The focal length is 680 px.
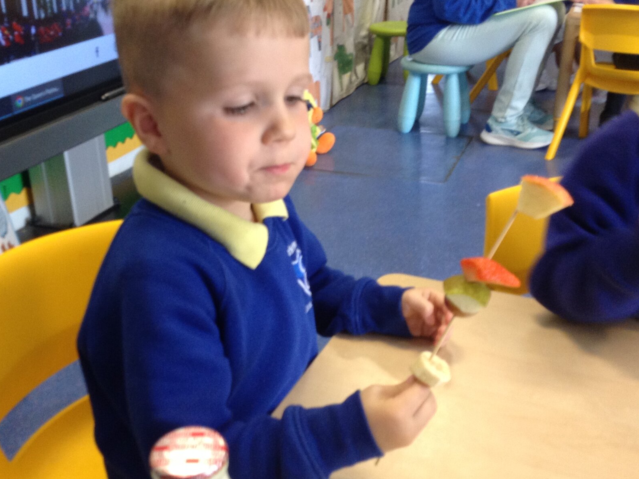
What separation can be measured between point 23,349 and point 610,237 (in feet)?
2.43

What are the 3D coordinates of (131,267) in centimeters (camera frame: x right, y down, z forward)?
(-18, 3, 64)

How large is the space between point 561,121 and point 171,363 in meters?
3.21

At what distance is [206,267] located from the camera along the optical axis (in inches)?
26.4

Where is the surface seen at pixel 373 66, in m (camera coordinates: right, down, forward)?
(0.36, -1.16, 4.63)

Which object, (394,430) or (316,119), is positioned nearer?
(394,430)

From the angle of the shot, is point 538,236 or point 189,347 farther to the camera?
point 538,236

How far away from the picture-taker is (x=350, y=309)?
2.76ft

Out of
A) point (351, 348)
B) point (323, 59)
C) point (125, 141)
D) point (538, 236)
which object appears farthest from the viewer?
point (323, 59)

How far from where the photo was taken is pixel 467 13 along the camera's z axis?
134 inches

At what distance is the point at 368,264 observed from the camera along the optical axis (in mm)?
2313

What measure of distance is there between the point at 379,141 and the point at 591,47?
1.09 meters

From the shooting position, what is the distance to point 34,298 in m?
0.84

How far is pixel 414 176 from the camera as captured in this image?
10.3ft

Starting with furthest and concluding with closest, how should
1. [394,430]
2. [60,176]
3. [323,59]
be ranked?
[323,59] → [60,176] → [394,430]

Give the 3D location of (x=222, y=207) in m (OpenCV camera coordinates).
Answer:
(-0.11, -0.04, 0.77)

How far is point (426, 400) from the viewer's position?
59cm

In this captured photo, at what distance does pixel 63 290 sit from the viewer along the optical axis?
0.88m

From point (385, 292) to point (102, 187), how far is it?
1.93 meters

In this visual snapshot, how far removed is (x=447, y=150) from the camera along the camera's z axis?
3469 millimetres

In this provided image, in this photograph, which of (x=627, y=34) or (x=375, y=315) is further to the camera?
(x=627, y=34)

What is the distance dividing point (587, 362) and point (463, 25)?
299cm

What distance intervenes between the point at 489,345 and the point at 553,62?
4617 mm
